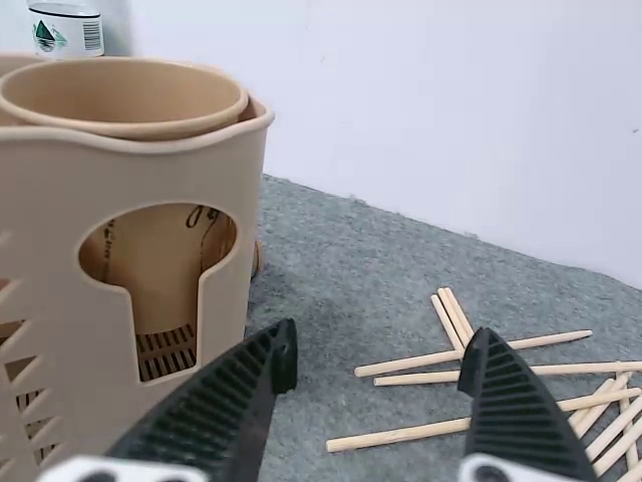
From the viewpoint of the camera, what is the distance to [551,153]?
40.2cm

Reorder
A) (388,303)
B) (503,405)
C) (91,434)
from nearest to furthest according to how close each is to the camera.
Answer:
1. (503,405)
2. (91,434)
3. (388,303)

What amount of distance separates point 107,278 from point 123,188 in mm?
41

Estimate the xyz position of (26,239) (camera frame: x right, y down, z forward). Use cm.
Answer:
(-8.0, 0.0, 12.4)

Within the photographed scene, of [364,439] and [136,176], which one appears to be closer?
[136,176]

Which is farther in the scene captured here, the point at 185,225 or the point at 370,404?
the point at 370,404

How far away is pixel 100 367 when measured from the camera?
0.534ft

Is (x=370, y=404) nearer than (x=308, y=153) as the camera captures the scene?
Yes

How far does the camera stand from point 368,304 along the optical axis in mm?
335

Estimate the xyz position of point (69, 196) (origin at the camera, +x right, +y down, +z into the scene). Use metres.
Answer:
(-0.068, -0.012, 0.124)

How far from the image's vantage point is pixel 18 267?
127mm

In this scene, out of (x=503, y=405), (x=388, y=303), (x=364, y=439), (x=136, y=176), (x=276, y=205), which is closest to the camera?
(x=503, y=405)

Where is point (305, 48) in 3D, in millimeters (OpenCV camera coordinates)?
(-12, -181, 434)

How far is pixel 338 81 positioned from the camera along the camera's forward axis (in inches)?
17.19

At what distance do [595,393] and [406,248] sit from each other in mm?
178

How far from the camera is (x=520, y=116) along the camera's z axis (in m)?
0.397

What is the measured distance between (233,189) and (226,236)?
0.081ft

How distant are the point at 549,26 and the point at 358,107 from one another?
170mm

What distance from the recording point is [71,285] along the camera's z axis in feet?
0.459

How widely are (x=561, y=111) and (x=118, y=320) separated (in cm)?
38.0

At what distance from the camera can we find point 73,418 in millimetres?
167

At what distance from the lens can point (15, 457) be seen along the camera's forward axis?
160 mm

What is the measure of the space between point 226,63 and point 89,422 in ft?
1.275
